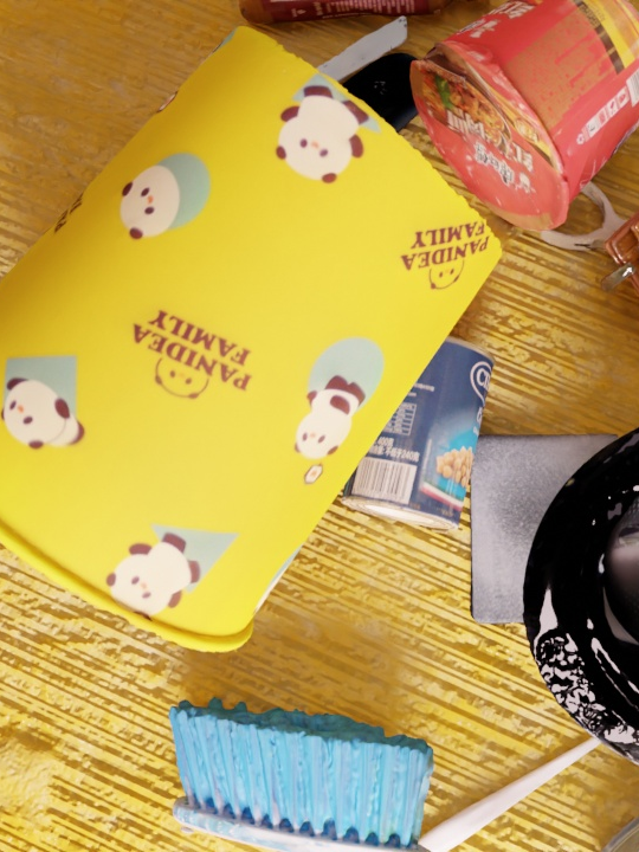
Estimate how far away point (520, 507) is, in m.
0.679
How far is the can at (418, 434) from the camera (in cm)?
67.2
